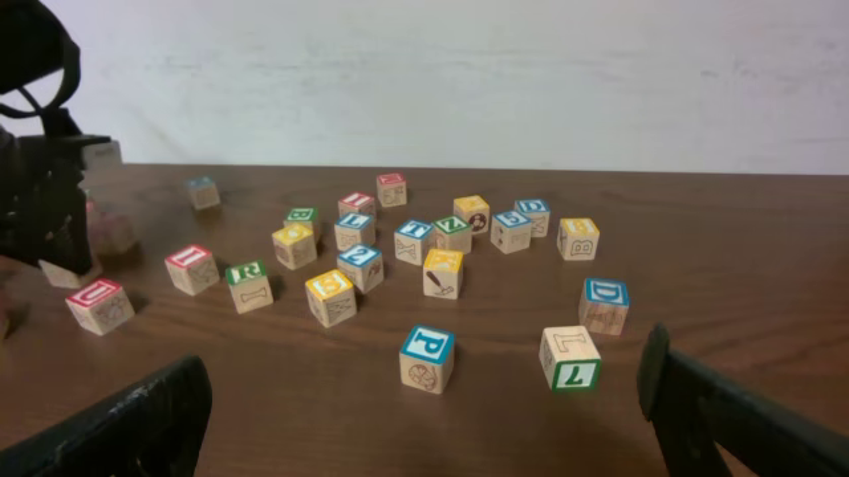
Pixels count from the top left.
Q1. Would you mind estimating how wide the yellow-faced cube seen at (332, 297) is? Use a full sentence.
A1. From the image, the width of the yellow-faced cube seen at (332, 297) is estimated at 0.038 m.

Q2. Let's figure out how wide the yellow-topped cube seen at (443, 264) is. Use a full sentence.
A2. The yellow-topped cube seen at (443, 264) is roughly 0.033 m across.

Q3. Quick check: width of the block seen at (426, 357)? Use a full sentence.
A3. Edge to edge, the block seen at (426, 357) spans 0.036 m.

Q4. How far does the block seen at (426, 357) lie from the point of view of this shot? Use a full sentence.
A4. The photo places the block seen at (426, 357) at a depth of 0.281 m.

